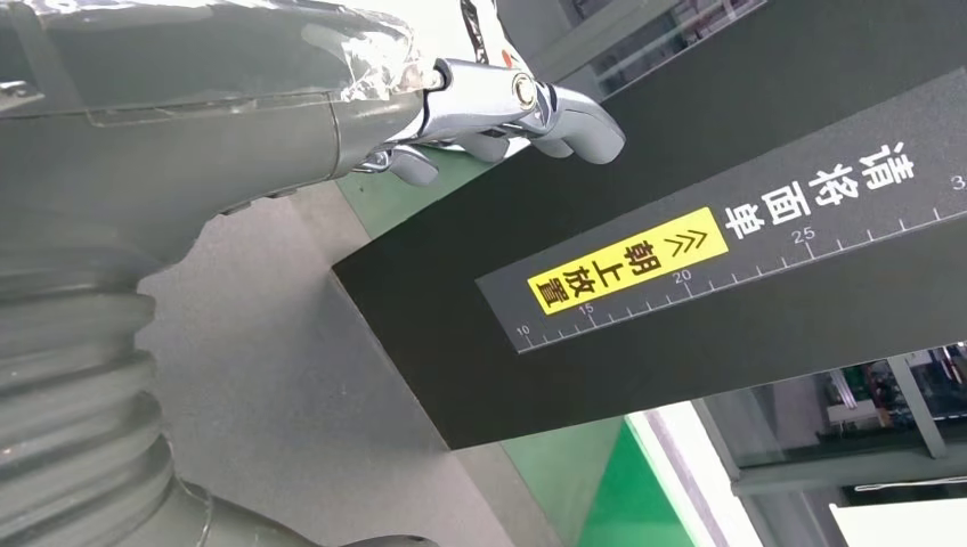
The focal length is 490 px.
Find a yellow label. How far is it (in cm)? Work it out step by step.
Pixel: (683, 242)
Edge pixels: (536, 297), (718, 229)
Size in the image = √((718 - 536)² + (297 - 229)²) = 194 px
Physical size ≈ 8.1 cm
Depth = focal length · physical size / size in the image = 490 · 8.1 / 194 = 20.5 cm
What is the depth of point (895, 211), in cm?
15.5
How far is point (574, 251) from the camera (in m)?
0.209
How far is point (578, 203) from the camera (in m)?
0.200
